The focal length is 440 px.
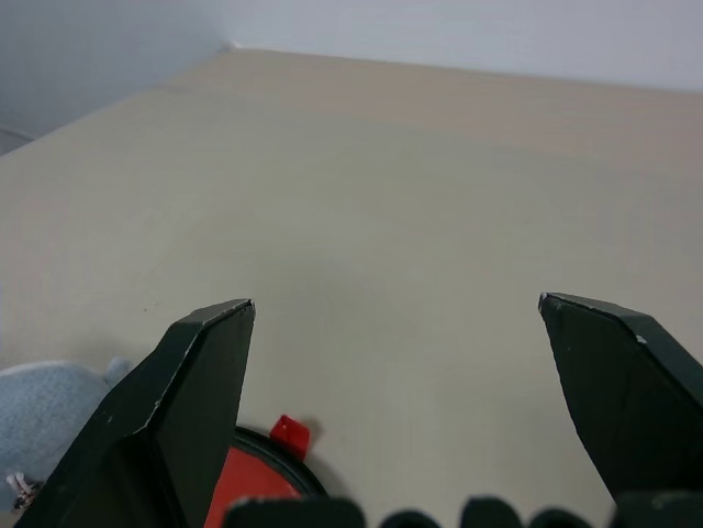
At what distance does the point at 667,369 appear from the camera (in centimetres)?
6.4

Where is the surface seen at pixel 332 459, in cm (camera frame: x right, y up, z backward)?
(-0.7, -10.6, -23.6)

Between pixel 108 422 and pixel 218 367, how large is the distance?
22 mm

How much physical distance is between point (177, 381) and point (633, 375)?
7.2 cm

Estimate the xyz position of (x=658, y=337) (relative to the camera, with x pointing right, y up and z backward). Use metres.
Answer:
(0.052, -0.012, -0.071)

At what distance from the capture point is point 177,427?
6.3 cm

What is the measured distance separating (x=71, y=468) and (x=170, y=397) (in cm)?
1.4

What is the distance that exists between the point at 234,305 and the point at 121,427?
0.04 meters

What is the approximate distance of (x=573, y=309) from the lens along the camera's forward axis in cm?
8.8

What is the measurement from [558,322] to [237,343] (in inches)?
2.73

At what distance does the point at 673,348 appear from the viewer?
0.226 feet

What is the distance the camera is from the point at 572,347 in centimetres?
8.9

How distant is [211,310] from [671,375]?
0.261 ft

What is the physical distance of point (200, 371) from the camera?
0.233ft

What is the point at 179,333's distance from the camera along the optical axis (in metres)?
0.07

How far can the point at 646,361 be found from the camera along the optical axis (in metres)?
0.07

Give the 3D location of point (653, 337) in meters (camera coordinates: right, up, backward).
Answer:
(0.051, -0.012, -0.071)

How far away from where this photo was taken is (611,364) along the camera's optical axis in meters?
0.08
